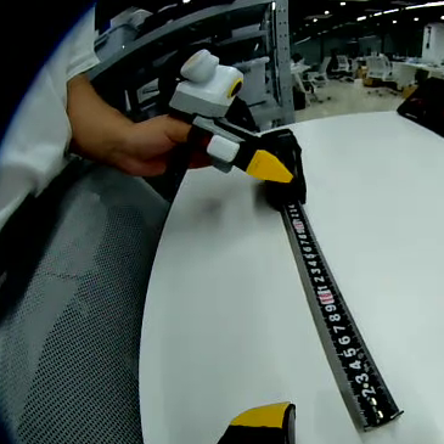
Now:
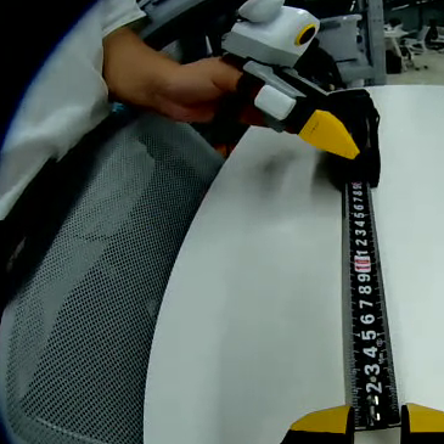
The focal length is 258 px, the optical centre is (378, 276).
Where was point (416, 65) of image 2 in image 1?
[319, 97]
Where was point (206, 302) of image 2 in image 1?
[186, 311]
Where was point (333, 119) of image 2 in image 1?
[270, 155]
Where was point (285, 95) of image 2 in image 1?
[230, 141]
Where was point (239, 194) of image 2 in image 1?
[192, 225]
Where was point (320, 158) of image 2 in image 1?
[258, 187]
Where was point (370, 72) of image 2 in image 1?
[279, 112]
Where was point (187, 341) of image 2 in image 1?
[175, 347]
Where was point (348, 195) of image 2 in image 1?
[287, 213]
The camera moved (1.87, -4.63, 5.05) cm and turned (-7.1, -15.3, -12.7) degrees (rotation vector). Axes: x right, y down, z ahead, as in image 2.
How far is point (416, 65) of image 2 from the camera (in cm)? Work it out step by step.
Match in image 1: (319, 97)
Lens distortion: too large to triangulate
Estimated depth ≈ 291.5 cm
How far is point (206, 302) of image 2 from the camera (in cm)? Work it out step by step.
Match in image 1: (186, 311)
Lens distortion: too large to triangulate
Estimated depth ≈ 17.0 cm
